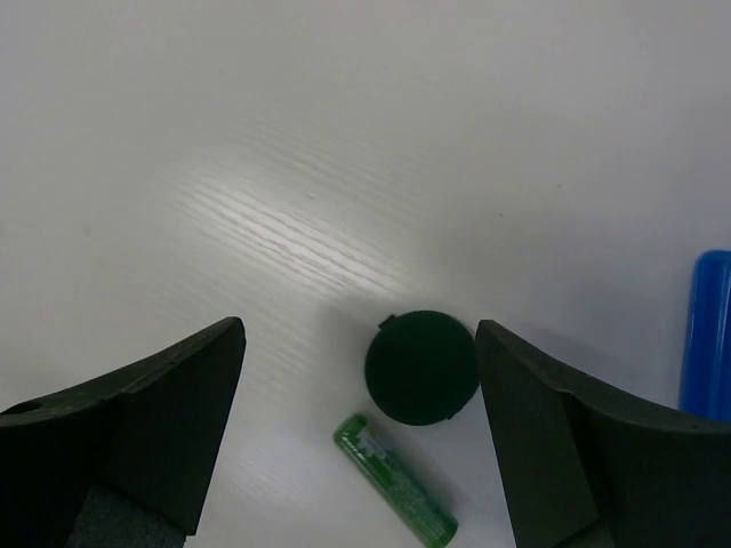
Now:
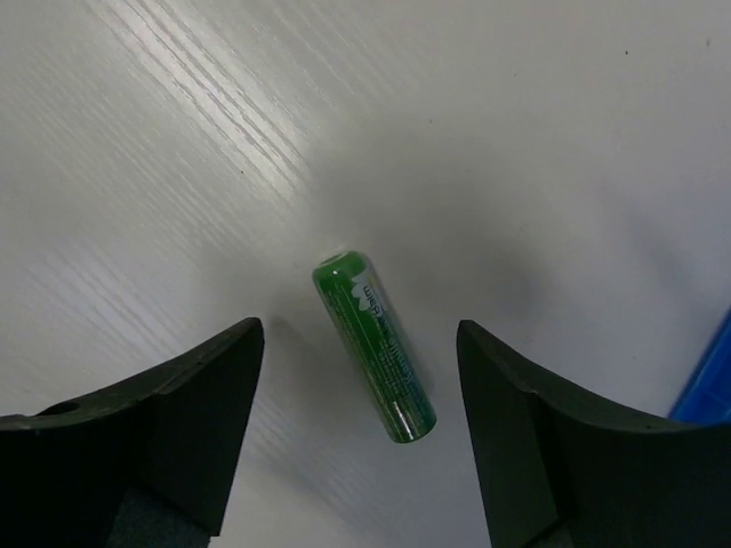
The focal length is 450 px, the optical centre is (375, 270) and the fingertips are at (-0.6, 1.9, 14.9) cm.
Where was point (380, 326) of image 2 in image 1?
[387, 464]
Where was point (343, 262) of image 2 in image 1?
[349, 423]
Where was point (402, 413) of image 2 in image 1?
[425, 527]
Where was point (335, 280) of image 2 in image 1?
[345, 438]
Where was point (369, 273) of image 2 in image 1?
[370, 426]
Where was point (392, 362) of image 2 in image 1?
[404, 490]
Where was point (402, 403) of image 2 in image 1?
[421, 519]
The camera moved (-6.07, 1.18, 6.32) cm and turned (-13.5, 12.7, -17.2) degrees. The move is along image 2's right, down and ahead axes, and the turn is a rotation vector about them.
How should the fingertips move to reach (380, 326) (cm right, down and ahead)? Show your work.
Same point in image 1: (387, 464)
Lens distortion: small
Corrected for the turn = (387, 464) rotated by (13.5, -12.7, 17.2) degrees = (249, 333)
Shift in x = 249 - 380 = -131 px
Pixels from centre = 249 - 375 = -126 px
Depth = (focal length · move right - pixels from centre · move ahead) / shift = (450 · (-6.07) - (-126) · 6.32) / (-131) = (-2731.5 - (-796.32)) / (-131) = -1935.18 / (-131) = 14.8 cm
Right of the camera = (x - centre x) · depth / focal length = (380 - 375) · 14.8 / 450 = 0.2 cm
Down from the camera = (y - centre y) · depth / focal length = (326 - 270) · 14.8 / 450 = 1.8 cm
Offset = (right, down, depth) - fingertips = (0.2, 1.8, 14.8) - (-0.6, 1.9, 14.9) = (0.8, -0.1, -0.1) cm
Between the fingers? yes
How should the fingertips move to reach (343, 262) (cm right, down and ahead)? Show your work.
Same point in image 1: (349, 423)
Lens distortion: small
Corrected for the turn = (349, 423) rotated by (13.5, -12.7, 17.2) degrees = (222, 288)
Shift in x = 222 - 343 = -121 px
Pixels from centre = 222 - 375 = -153 px
Depth = (focal length · move right - pixels from centre · move ahead) / shift = (450 · (-6.07) - (-153) · 6.32) / (-121) = (-2731.5 - (-966.96)) / (-121) = -1764.54 / (-121) = 14.6 cm
Right of the camera = (x - centre x) · depth / focal length = (343 - 375) · 14.6 / 450 = -1.0 cm
Down from the camera = (y - centre y) · depth / focal length = (262 - 270) · 14.6 / 450 = -0.3 cm
Offset = (right, down, depth) - fingertips = (-1.0, -0.3, 14.6) - (-0.6, 1.9, 14.9) = (-0.4, -2.2, -0.3) cm
Between the fingers? maybe
